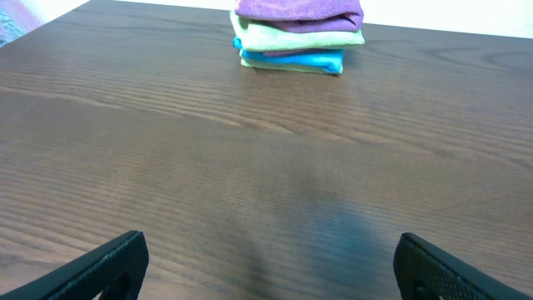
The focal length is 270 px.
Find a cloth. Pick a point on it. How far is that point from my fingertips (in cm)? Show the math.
Where the fingertips would meet: pixel (266, 246), depth ≈ 9.5 cm
Cloth: pixel (261, 37), depth ≈ 34.5 cm
Ahead = object depth - fingertip depth = 34.5 - 9.5 = 25.0 cm
Right of the fingertips ≈ -0.8 cm
Down from the fingertips ≈ -17.9 cm
Total distance = √(ahead² + right² + down²) = √(25.0² + (-0.8)² + (-17.9)²) = 30.8 cm
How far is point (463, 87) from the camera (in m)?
0.388
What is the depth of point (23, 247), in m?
0.223
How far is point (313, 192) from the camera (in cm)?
26.3
